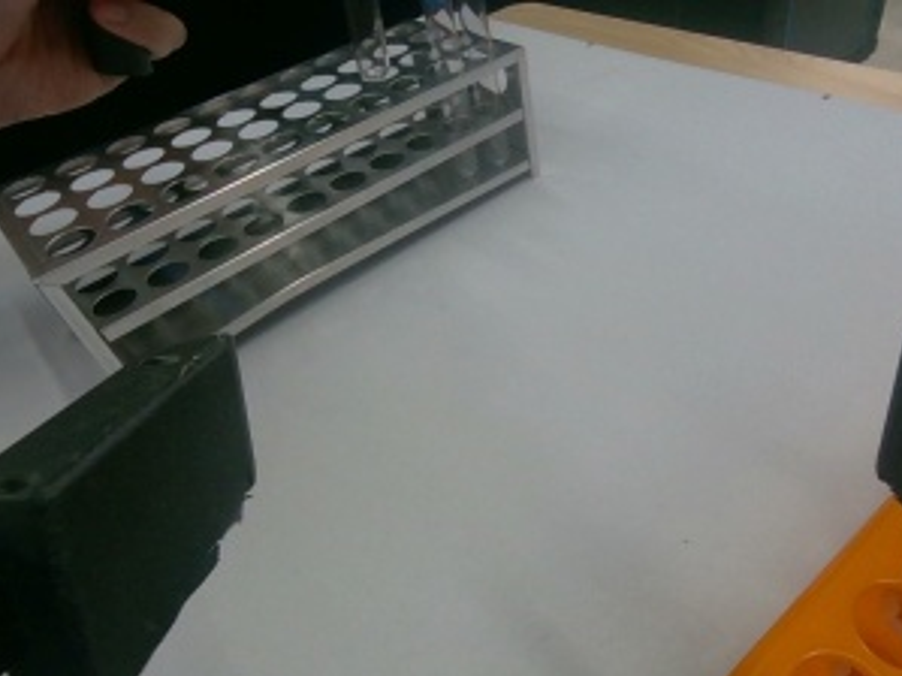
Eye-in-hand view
Prompt: Can u tell how long the silver metal rack @ (182, 194) is
Give it in cm.
Response: about 24.0 centimeters

